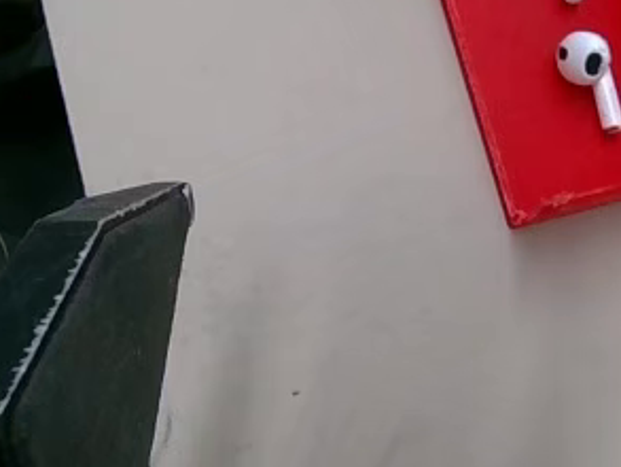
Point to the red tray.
<465, 41>
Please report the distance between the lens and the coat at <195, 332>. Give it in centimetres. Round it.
This image doesn't seem to have a coat in it.
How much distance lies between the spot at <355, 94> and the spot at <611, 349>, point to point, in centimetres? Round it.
10 centimetres
